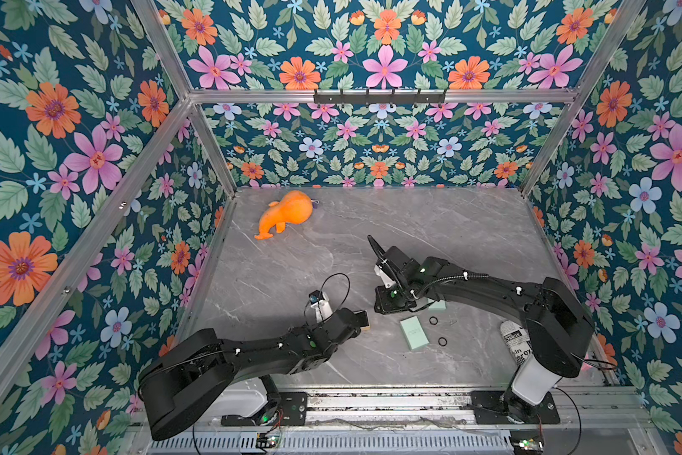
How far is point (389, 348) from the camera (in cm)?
85.0
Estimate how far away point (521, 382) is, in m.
0.614
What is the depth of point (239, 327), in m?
0.887
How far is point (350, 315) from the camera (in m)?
0.702
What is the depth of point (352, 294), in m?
0.959
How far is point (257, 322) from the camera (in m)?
0.899
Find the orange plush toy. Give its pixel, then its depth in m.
(296, 207), 1.083 m
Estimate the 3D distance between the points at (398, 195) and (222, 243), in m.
0.676
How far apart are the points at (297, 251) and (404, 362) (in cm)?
48.6
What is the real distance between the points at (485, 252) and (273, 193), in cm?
82.5
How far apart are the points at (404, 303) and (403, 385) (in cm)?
24.3
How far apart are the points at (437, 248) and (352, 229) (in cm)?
30.6
